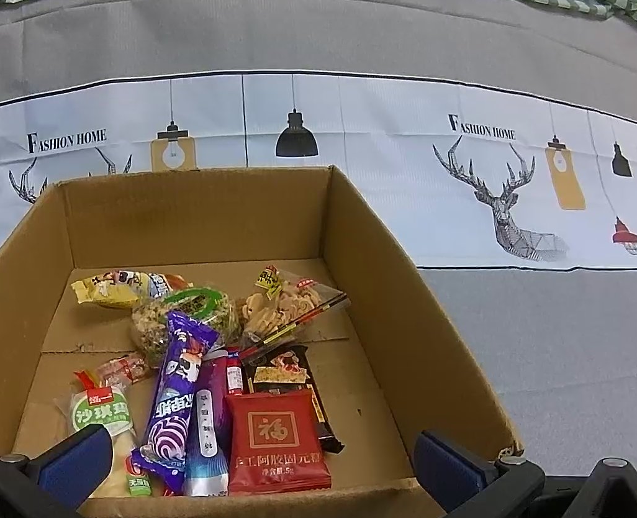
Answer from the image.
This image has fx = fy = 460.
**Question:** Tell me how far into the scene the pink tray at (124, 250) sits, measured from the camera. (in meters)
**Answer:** not in the image

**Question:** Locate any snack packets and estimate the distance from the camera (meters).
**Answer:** (205, 390), 0.282 meters

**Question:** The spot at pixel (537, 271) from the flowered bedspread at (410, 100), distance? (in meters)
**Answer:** not in this picture

